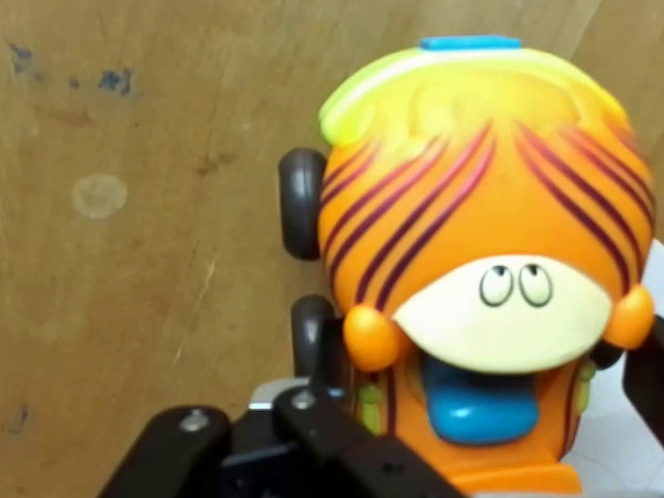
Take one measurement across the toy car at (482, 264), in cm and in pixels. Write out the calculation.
True span: about 6.9 cm
Edge pixels: (323, 264), (643, 264)
Span in the image = 643 - 323 = 320 px
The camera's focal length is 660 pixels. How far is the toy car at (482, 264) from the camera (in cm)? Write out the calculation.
Depth = focal length * true span / span in the image = 660 * 6.9 / 320 = 14.2 cm
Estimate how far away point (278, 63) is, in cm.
19.5
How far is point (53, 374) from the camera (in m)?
0.23
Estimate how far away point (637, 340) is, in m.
0.14
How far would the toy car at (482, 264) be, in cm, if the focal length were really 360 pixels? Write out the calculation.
Depth = focal length * true span / span in the image = 360 * 6.9 / 320 = 7.8 cm
